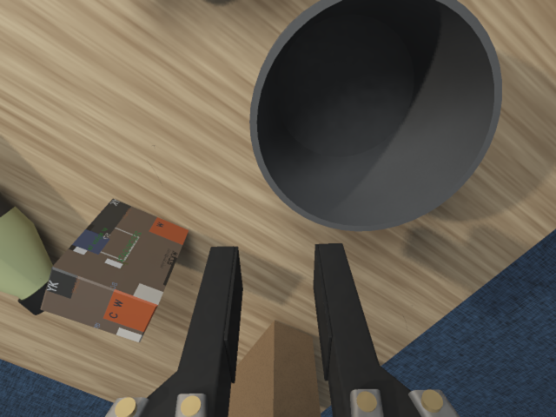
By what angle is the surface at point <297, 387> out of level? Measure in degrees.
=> 90
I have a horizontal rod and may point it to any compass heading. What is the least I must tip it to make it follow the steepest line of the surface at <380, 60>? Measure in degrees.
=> 0
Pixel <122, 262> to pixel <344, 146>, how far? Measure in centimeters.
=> 14
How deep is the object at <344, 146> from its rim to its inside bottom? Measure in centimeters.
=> 7
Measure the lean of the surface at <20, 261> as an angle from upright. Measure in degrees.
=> 31
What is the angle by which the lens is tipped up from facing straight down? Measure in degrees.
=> 28
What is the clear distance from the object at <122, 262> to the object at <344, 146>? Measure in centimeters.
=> 9
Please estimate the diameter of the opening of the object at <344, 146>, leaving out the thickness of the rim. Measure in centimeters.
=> 9
